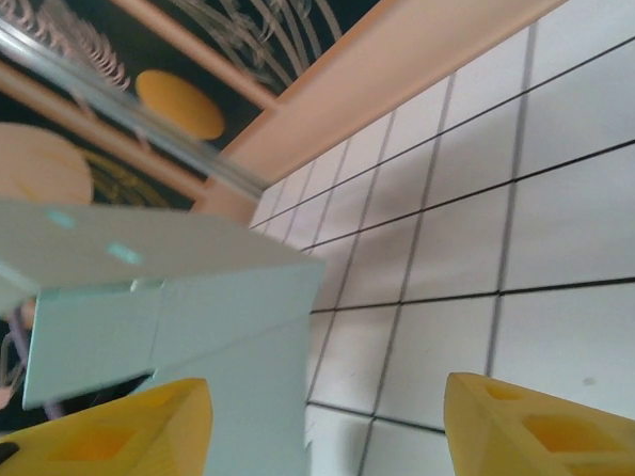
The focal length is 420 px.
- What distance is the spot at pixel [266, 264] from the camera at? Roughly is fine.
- 9 in
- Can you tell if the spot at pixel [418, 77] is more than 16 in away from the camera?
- yep
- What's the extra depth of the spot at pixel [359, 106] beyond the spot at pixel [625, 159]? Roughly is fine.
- 15 in
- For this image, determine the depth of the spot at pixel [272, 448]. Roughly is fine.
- 10 in
